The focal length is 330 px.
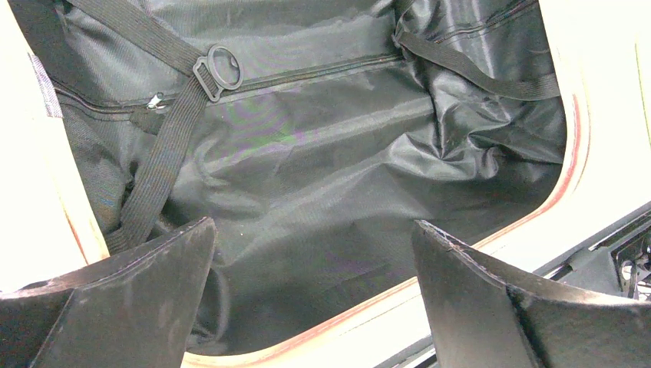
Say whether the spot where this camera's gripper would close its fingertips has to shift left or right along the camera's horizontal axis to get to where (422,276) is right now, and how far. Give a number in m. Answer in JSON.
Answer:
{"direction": "right", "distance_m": 0.045}

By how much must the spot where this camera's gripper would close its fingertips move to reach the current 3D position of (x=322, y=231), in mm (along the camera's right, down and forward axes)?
(4, 24, 164)

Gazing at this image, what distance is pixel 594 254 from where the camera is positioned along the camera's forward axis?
508 millimetres

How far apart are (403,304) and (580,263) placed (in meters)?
0.423

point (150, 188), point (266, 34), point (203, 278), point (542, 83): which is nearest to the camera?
point (203, 278)

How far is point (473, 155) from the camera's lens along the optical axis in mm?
386

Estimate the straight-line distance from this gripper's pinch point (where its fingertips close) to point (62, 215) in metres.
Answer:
0.120

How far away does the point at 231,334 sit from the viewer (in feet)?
0.731

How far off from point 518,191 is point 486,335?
310 mm

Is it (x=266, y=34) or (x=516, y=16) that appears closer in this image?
(x=266, y=34)

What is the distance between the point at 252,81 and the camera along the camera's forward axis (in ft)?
0.967

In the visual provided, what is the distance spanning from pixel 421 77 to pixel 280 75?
6.02 inches

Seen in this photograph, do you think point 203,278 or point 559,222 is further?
point 559,222

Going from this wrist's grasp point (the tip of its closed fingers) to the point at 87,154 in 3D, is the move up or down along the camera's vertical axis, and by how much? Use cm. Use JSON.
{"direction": "up", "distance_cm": 3.8}

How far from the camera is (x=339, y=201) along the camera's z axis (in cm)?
32.3

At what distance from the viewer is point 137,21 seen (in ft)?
0.805

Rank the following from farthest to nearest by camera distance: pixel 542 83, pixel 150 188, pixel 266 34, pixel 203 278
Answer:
pixel 542 83 → pixel 266 34 → pixel 150 188 → pixel 203 278

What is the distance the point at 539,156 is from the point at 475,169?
2.53 inches

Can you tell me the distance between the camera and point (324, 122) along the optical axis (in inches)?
12.54

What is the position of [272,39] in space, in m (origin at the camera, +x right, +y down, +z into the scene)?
(-0.047, -0.134, 0.298)

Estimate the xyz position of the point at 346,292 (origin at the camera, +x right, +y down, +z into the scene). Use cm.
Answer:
(1.7, 7.9, 25.3)

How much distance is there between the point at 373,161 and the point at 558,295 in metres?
0.279

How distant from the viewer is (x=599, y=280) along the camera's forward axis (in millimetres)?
515

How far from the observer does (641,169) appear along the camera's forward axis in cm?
55.5

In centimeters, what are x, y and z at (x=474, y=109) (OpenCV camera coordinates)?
(16.4, -8.6, 35.9)

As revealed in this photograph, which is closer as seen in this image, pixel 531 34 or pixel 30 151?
pixel 30 151

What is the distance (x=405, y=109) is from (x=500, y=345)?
0.301 m
